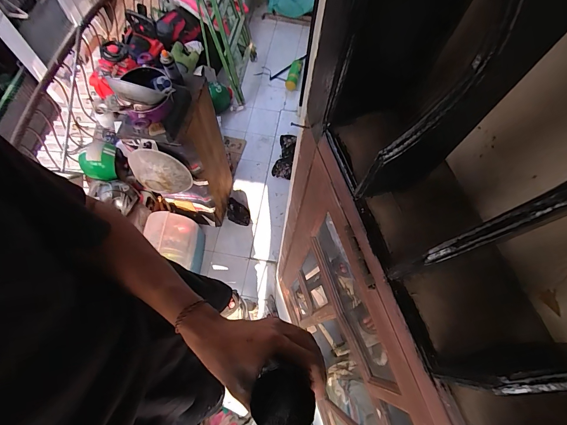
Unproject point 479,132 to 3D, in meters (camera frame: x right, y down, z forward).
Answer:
(0.207, -0.084, 0.333)

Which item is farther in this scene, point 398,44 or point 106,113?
point 106,113

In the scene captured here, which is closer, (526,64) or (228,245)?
(526,64)

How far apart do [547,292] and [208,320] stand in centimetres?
34.9

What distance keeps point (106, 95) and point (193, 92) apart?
1.15 m

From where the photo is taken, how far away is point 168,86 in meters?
1.38

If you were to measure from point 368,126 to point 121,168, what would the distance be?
2.19 metres

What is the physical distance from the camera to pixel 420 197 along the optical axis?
365mm

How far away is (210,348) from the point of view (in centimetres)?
31.4

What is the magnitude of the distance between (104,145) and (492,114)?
232.0 cm

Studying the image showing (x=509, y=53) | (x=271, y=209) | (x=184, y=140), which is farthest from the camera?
(x=271, y=209)

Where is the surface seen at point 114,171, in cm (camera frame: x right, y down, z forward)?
(-116.4, -27.9, 210.2)

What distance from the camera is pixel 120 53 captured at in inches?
91.13

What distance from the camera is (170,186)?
65.57 inches

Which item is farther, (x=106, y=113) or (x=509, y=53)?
(x=106, y=113)

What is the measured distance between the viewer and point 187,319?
0.33m

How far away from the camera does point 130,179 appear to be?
2.18 meters

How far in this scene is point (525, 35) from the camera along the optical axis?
0.608 feet

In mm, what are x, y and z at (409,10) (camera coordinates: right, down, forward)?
(134, -214, 340)

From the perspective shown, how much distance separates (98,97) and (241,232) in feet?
5.01

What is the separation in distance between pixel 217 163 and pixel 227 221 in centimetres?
55.7

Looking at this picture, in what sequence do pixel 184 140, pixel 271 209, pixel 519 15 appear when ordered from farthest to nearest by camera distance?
pixel 271 209 → pixel 184 140 → pixel 519 15

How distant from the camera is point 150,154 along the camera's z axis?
1.55 m
